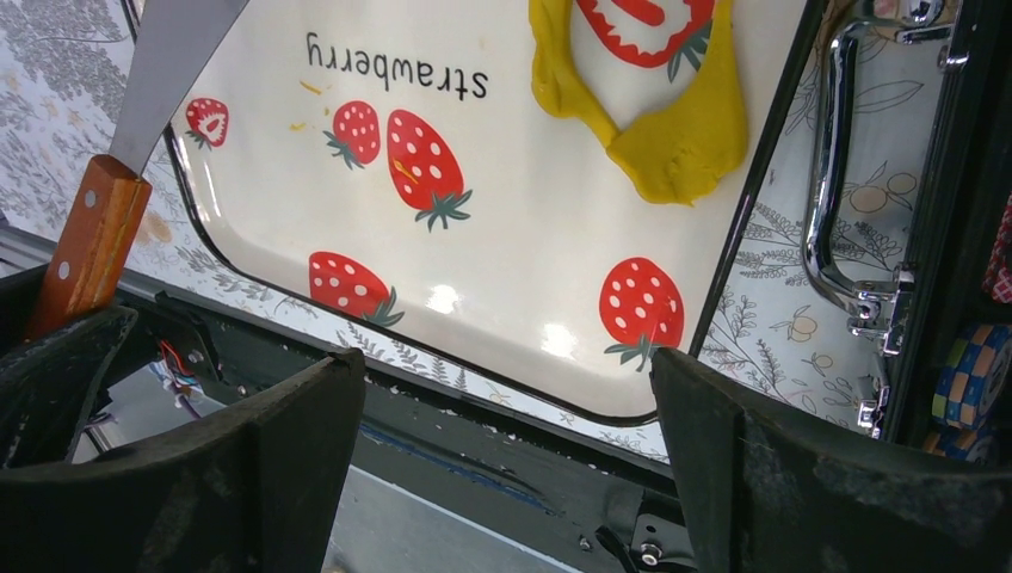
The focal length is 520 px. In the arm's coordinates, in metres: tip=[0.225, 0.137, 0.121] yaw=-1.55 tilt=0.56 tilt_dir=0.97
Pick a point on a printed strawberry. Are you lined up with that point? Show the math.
Printed strawberry: at (346, 287)
Spot straight below the gripper: (623, 215)
Offset right in the picture ≈ -0.182 m
Offset up in the picture ≈ -0.085 m
Picture right, in the arm's axes = (cos(yaw), sin(yaw)) = (cos(-1.55), sin(-1.55)) = (0.021, -1.000)
Picture up, in the arm's axes = (-sin(yaw), cos(yaw)) = (1.000, 0.021)
Move = offset right * picture right + offset up * picture up = -0.182 * (0.021, -1.000) + (-0.085) * (1.000, 0.021) = (-0.089, 0.180) m
Target = tip + move = (0.225, 0.137) + (-0.089, 0.180) = (0.136, 0.317) m
Length of the move = sqrt((-0.089)^2 + 0.180^2) = 0.201 m
Lined up (within 0.02 m)? 0.201 >= 0.02, so no
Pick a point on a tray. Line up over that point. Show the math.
Tray: at (522, 267)
Spot straight below the gripper: (623, 215)
Offset right in the picture ≈ -0.052 m
Offset up in the picture ≈ -0.040 m
Picture right, in the arm's axes = (cos(yaw), sin(yaw)) = (cos(-1.55), sin(-1.55)) = (0.021, -1.000)
Picture up, in the arm's axes = (-sin(yaw), cos(yaw)) = (1.000, 0.021)
Move = offset right * picture right + offset up * picture up = -0.052 * (0.021, -1.000) + (-0.040) * (1.000, 0.021) = (-0.041, 0.051) m
Target = tip + move = (0.225, 0.137) + (-0.041, 0.051) = (0.184, 0.188) m
Length of the move = sqrt((-0.041)^2 + 0.051^2) = 0.065 m
Lined up before the move (within 0.02 m)? 0.065 >= 0.02, so no
